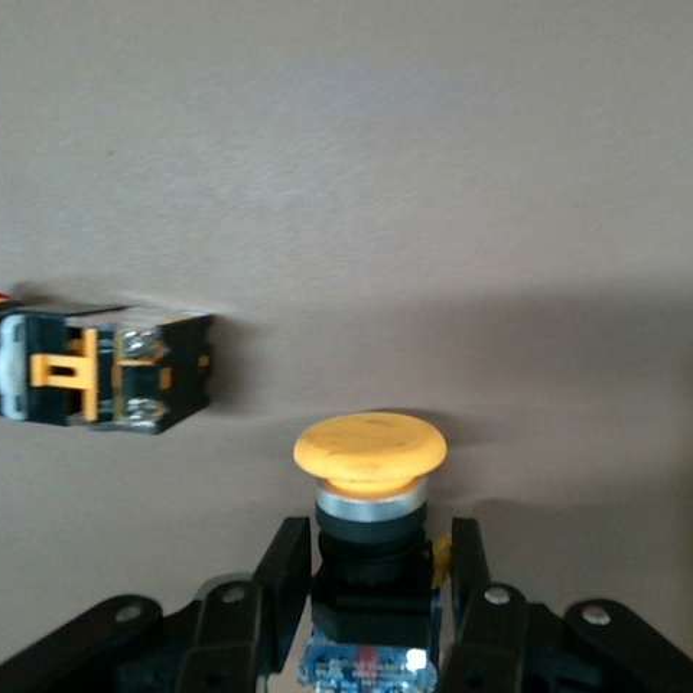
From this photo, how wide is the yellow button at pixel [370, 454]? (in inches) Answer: 1.5 inches
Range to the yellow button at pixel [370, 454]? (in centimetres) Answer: 14.0 centimetres, roughly.
